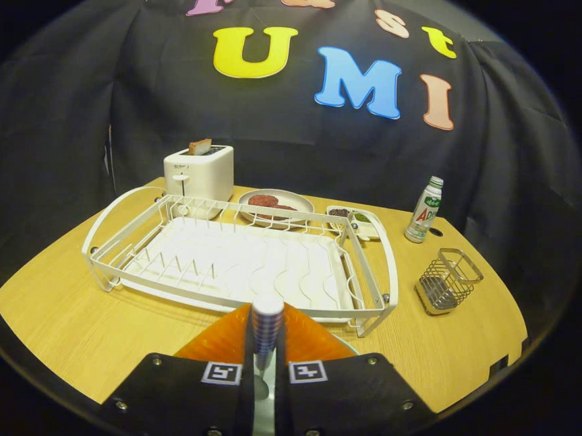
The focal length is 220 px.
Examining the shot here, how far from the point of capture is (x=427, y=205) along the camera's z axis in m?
0.496

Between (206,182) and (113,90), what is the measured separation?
2.506 ft

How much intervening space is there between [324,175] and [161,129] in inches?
25.98

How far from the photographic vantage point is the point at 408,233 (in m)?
0.557

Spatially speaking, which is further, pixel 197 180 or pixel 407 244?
pixel 407 244

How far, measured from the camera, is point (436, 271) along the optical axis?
13.56 inches

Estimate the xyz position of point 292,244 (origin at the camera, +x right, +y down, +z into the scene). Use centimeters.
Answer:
(0.3, 6.0, 43.8)

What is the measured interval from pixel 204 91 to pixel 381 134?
27.21 inches

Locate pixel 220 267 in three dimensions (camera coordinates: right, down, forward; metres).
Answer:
(-0.114, 0.093, 0.342)

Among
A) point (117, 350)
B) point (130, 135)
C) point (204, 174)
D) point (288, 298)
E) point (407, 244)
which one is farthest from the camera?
point (130, 135)

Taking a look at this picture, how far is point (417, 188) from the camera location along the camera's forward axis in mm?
865

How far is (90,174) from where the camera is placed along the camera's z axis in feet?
1.899

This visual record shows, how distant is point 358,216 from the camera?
0.608 m

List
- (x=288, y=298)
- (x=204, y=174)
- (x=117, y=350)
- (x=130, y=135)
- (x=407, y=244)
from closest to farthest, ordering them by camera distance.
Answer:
(x=117, y=350)
(x=288, y=298)
(x=204, y=174)
(x=407, y=244)
(x=130, y=135)

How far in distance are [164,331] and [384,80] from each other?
3.476 feet

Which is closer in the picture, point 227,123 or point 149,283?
point 149,283

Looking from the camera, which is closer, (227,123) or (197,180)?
(197,180)

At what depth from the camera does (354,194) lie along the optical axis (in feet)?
2.831

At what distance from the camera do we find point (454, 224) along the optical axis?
2.979ft

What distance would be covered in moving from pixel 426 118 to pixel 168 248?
1059mm

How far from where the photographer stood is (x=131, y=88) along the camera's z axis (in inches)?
21.71

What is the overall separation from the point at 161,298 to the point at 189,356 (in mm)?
249

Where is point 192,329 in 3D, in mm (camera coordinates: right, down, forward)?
(-122, 165, 229)
